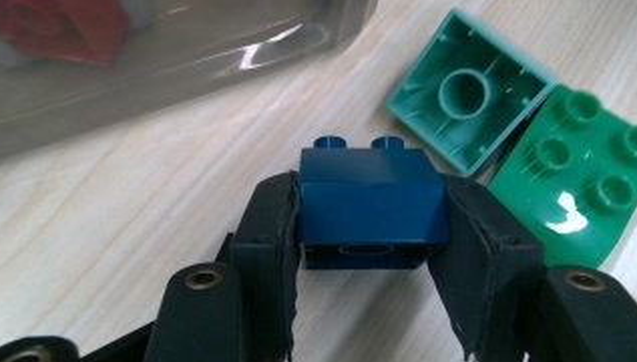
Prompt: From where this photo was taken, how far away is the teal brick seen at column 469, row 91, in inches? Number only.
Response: 4.7

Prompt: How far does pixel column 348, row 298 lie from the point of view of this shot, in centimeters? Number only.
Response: 11.4

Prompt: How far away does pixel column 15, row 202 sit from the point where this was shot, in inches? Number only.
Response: 4.9

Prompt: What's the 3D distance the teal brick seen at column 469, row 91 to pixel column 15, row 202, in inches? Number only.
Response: 5.2

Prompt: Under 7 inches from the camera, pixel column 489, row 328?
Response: yep

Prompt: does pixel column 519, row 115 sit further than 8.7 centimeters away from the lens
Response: yep

